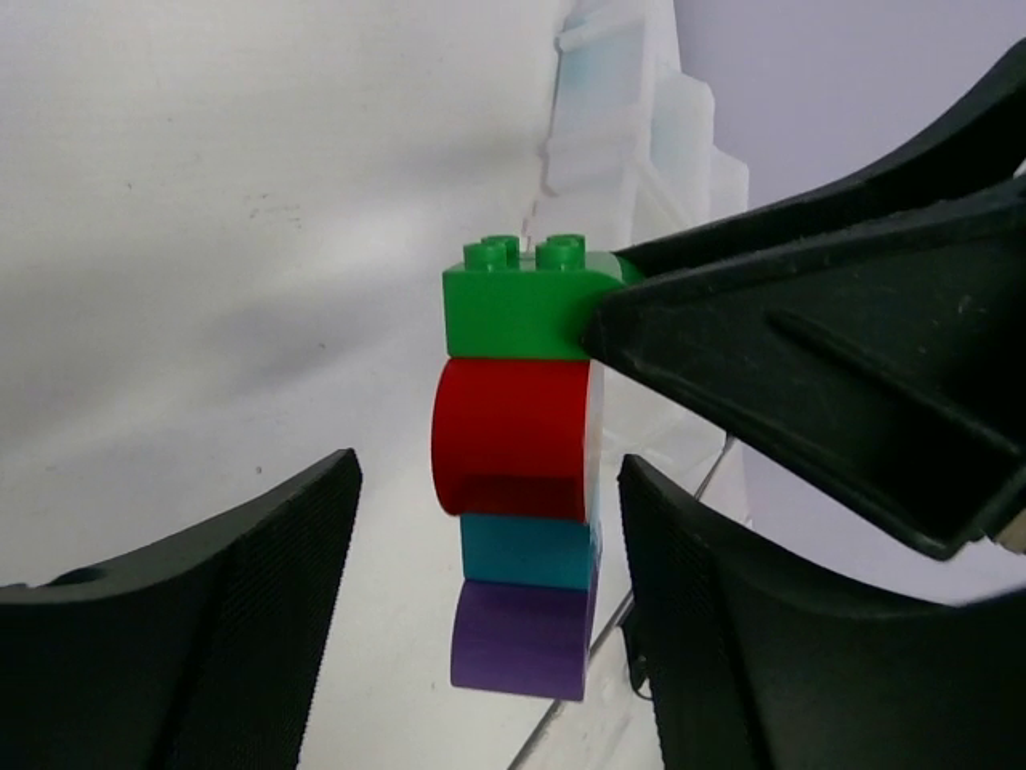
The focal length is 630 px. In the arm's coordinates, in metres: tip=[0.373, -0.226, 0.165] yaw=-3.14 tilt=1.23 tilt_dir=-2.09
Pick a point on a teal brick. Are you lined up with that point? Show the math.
Teal brick: pixel (529, 551)
Spot straight below the gripper: (171, 447)
Error right in the image ~ 0.005 m
Error up in the image ~ -0.020 m
Image right, in the arm's axes = (cos(yaw), sin(yaw)) = (cos(-3.14), sin(-3.14)) = (-1.000, -0.002)
Image up, in the arm's axes = (-sin(yaw), cos(yaw)) = (0.002, -1.000)
Move = error right * image right + error up * image up = 0.005 * (-1.000, -0.002) + (-0.020) * (0.002, -1.000) = (-0.005, 0.020) m
Target = tip + move = (0.373, -0.226) + (-0.005, 0.020) = (0.368, -0.206) m
Length of the move = sqrt((-0.005)**2 + 0.020**2) = 0.021 m
Lined up (within 0.02 m)? 0.021 >= 0.02, so no
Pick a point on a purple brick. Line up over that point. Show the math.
Purple brick: pixel (521, 639)
Spot straight below the gripper: (171, 447)
Error right in the image ~ 0.002 m
Error up in the image ~ -0.039 m
Image right, in the arm's axes = (cos(yaw), sin(yaw)) = (cos(-3.14), sin(-3.14)) = (-1.000, -0.002)
Image up, in the arm's axes = (-sin(yaw), cos(yaw)) = (0.002, -1.000)
Move = error right * image right + error up * image up = 0.002 * (-1.000, -0.002) + (-0.039) * (0.002, -1.000) = (-0.002, 0.039) m
Target = tip + move = (0.373, -0.226) + (-0.002, 0.039) = (0.371, -0.187) m
Length of the move = sqrt((-0.002)**2 + 0.039**2) = 0.039 m
Lined up already (within 0.02 m)? 0.039 >= 0.02, so no
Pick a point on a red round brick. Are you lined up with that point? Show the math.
Red round brick: pixel (513, 437)
Spot straight below the gripper: (171, 447)
Error right in the image ~ -0.013 m (measured parallel to the ground, though from here the point appears right of the landing spot)
Error up in the image ~ 0.007 m
Image right, in the arm's axes = (cos(yaw), sin(yaw)) = (cos(-3.14), sin(-3.14)) = (-1.000, -0.002)
Image up, in the arm's axes = (-sin(yaw), cos(yaw)) = (0.002, -1.000)
Move = error right * image right + error up * image up = -0.013 * (-1.000, -0.002) + 0.007 * (0.002, -1.000) = (0.013, -0.007) m
Target = tip + move = (0.373, -0.226) + (0.013, -0.007) = (0.386, -0.233) m
Length of the move = sqrt(0.013**2 + (-0.007)**2) = 0.015 m
Lined up (within 0.02 m)? 0.015 < 0.02, so yes
